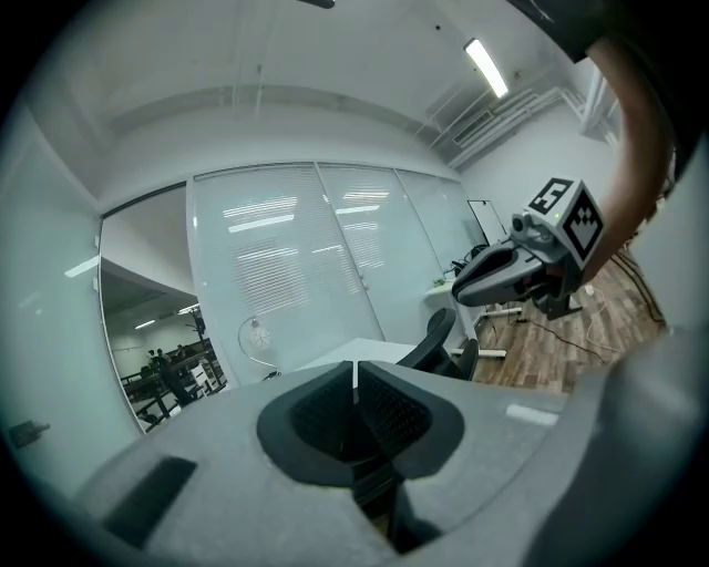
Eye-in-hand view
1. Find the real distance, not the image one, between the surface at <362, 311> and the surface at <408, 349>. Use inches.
About 21.7 inches.
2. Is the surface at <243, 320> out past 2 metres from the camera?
No.
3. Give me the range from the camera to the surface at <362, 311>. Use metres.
About 1.273 metres.
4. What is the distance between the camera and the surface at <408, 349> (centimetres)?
About 77.0 centimetres.
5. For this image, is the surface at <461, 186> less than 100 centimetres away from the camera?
No.
